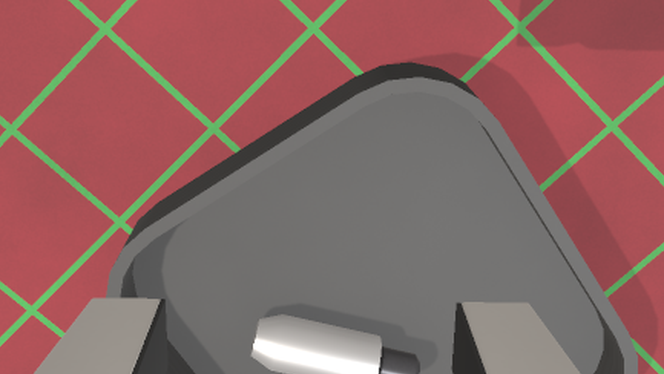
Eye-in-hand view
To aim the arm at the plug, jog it zero inches to the right and three inches down.
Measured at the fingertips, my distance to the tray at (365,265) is six inches.
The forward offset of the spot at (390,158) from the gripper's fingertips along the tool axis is five inches.
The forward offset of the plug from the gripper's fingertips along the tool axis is five inches.
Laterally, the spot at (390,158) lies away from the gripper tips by one inch to the right.
